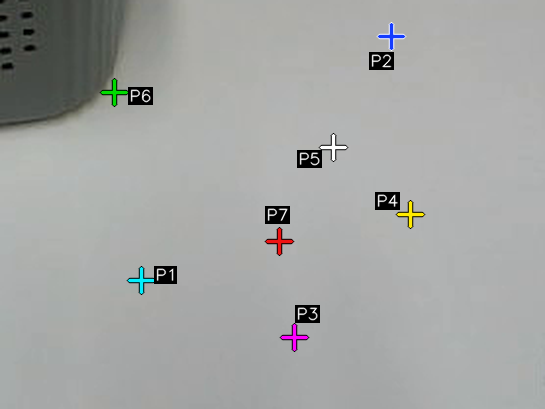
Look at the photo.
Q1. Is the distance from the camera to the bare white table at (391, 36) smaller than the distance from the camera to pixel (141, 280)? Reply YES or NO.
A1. NO.

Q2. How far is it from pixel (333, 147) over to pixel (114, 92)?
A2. 4.2 inches.

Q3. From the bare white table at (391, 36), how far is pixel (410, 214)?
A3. 4.3 inches.

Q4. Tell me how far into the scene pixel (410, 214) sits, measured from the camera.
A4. 17.3 inches.

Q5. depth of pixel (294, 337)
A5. 15.8 inches.

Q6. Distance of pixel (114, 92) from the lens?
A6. 18.1 inches.

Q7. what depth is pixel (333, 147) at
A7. 17.9 inches.

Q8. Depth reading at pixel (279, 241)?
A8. 16.7 inches.

